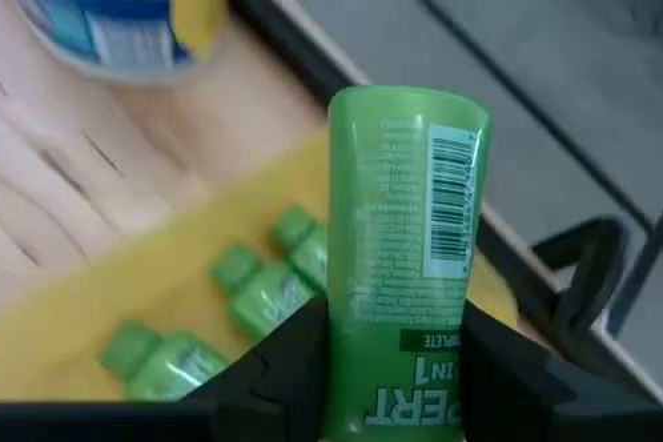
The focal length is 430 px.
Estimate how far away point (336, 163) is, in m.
0.089
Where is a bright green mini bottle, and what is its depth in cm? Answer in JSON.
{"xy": [268, 290], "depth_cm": 20.4}
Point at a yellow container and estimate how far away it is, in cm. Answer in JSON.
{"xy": [24, 358], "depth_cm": 18.7}
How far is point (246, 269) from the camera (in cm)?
21.6
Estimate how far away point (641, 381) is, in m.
0.266
